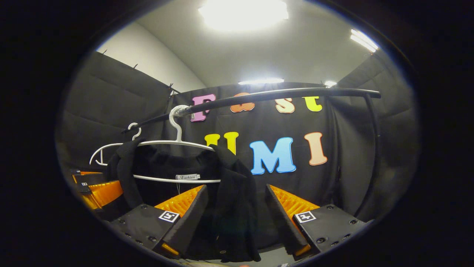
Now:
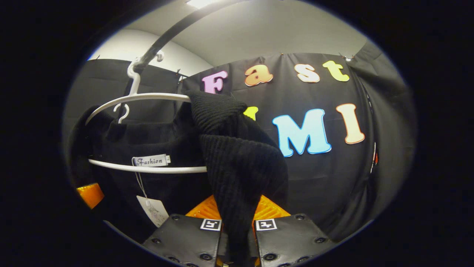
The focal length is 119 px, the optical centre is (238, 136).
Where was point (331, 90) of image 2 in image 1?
[303, 120]
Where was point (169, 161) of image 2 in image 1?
[199, 177]
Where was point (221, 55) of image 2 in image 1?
[211, 72]
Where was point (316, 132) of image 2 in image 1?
[284, 156]
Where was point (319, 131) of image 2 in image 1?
[286, 155]
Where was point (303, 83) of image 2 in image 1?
[280, 113]
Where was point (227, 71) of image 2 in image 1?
[216, 95]
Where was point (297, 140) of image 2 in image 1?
[269, 162]
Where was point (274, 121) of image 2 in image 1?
[251, 145]
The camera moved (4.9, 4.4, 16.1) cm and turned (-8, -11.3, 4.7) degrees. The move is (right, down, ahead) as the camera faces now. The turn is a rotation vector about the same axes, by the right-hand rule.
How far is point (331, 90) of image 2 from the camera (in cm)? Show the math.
Match in image 1: (303, 120)
Lens distortion: too large to triangulate
Estimated depth ≈ 57.4 cm
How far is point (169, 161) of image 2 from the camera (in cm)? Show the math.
Match in image 1: (199, 177)
Lens distortion: too large to triangulate
Estimated depth ≈ 12.0 cm
